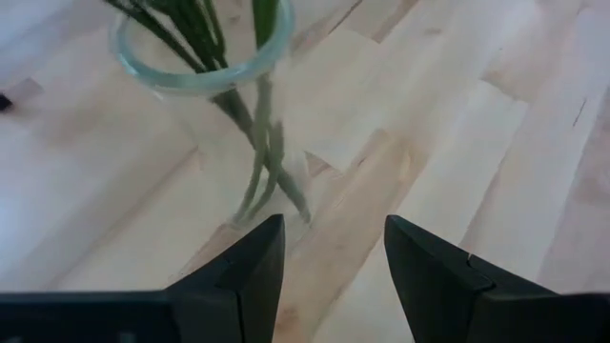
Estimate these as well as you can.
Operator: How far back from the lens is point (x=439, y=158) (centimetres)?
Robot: 22.9 cm
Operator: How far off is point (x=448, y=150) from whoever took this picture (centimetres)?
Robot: 23.2 cm
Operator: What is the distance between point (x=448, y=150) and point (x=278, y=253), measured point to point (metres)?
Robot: 0.187 m
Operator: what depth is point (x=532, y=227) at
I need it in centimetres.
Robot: 20.7 cm
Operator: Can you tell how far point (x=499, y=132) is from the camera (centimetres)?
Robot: 23.9 cm
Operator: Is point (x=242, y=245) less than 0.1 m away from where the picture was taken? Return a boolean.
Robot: true
